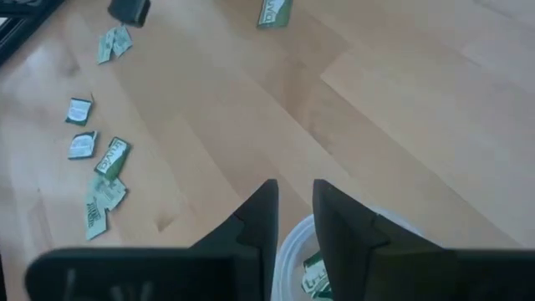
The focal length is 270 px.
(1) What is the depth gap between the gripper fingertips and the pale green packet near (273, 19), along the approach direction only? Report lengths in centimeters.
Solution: Approximately 25.8 cm
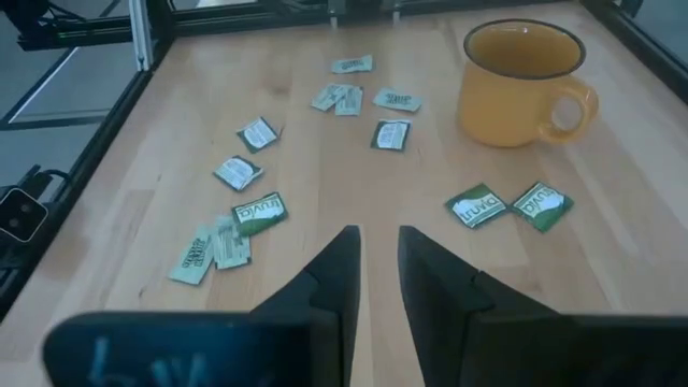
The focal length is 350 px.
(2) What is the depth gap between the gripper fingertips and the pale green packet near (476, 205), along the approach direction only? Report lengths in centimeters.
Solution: Approximately 21.5 cm
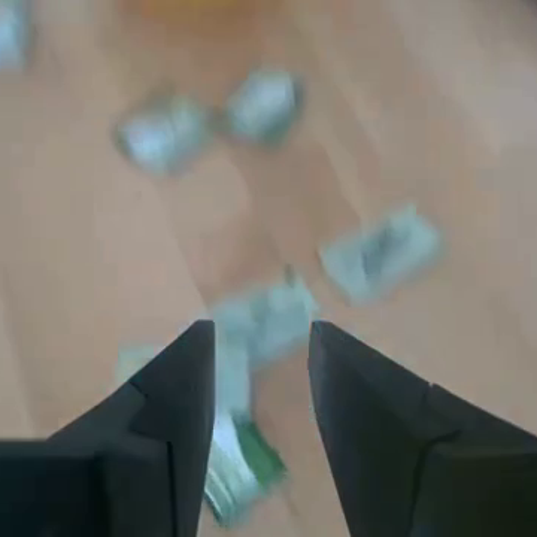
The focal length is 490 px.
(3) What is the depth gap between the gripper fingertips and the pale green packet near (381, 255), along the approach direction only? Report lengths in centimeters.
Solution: Approximately 14.1 cm
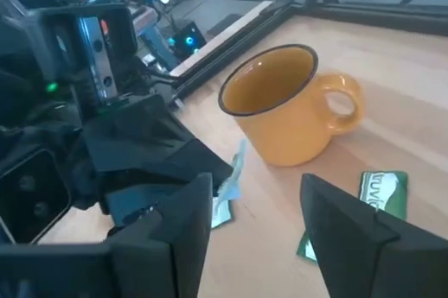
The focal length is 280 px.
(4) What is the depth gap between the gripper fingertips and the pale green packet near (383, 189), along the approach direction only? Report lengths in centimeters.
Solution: Approximately 12.1 cm
